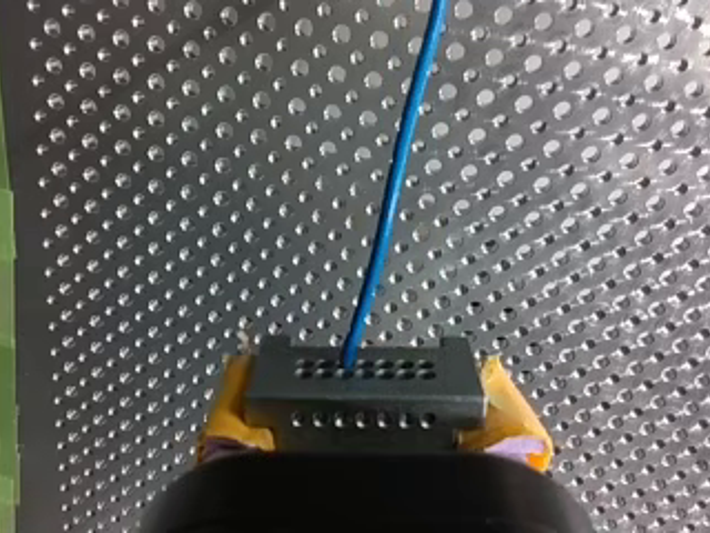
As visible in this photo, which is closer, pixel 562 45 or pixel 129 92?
pixel 562 45

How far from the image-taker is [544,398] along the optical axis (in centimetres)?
41.9

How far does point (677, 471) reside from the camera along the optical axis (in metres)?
0.428

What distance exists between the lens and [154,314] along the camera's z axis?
436 millimetres

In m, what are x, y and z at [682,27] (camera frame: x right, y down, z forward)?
(0.158, -0.115, 0.328)

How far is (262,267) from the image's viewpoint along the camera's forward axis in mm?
412

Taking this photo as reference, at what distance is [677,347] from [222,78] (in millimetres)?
304

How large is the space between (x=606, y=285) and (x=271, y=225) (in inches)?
7.82

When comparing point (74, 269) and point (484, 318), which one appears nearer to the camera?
point (484, 318)

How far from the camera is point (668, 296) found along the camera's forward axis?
1.254ft

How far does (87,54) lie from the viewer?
0.376m

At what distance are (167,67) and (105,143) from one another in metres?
0.061

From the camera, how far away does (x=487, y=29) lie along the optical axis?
1.119 feet

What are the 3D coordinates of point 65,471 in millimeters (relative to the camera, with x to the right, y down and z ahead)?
(-218, 155, 502)

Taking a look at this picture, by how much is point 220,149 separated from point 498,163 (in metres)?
0.157

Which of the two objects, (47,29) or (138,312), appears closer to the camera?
(47,29)

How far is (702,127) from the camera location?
1.130ft
